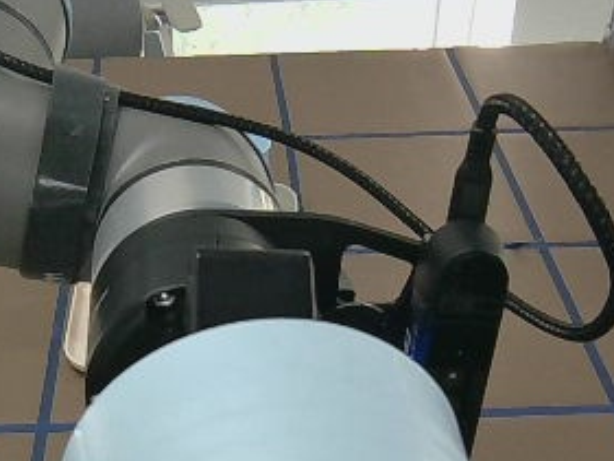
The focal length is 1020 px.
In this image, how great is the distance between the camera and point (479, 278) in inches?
12.06

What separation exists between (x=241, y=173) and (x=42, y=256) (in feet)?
0.275

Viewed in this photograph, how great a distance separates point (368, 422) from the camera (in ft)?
0.593

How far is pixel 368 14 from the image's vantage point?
101.19 inches

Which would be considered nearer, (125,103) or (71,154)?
(71,154)

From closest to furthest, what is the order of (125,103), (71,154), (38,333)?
(71,154) < (125,103) < (38,333)

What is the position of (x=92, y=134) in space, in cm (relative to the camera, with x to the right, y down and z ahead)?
(-8.0, -3.6, 38.0)

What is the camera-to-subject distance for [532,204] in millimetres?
1110

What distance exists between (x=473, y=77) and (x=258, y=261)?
1.168m

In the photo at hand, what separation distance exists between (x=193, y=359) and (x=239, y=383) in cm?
1.3

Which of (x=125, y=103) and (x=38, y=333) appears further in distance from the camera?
(x=38, y=333)

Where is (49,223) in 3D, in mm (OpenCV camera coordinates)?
(-97, -3, 378)

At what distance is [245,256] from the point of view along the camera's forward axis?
0.235 m

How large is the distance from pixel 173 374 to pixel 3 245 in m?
0.214

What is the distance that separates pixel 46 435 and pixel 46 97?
1.571 ft

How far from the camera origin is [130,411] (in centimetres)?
18.6

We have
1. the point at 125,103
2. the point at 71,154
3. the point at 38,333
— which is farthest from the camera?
the point at 38,333

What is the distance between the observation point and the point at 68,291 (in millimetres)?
959

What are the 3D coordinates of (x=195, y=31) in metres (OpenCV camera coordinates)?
(-0.225, -0.396, 2.082)

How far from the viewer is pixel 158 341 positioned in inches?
10.83

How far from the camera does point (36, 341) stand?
2.945 feet
